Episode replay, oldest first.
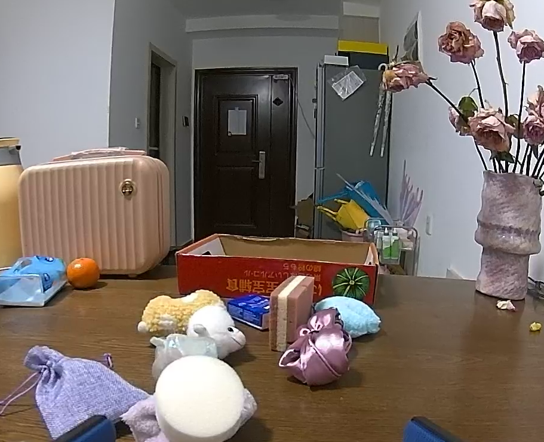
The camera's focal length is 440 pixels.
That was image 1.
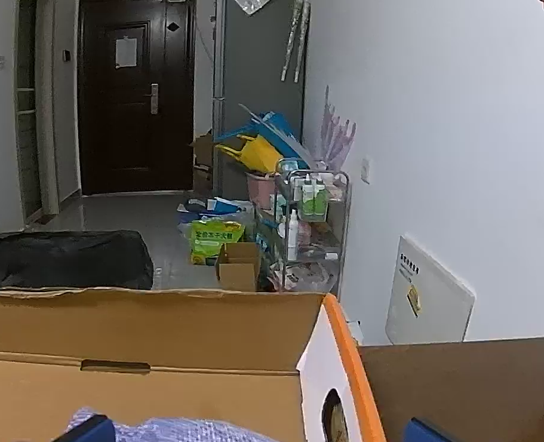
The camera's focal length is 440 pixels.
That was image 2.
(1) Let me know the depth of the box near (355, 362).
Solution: ~22.4 cm
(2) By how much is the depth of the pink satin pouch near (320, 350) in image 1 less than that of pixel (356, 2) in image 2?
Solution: 128.4 cm
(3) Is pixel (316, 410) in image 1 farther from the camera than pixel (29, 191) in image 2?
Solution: no
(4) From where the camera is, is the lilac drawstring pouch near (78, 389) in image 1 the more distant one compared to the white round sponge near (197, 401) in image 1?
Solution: yes
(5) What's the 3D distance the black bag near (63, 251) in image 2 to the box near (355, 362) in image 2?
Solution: ~92.9 cm
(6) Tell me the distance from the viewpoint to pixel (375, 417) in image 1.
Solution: ~36.6 cm
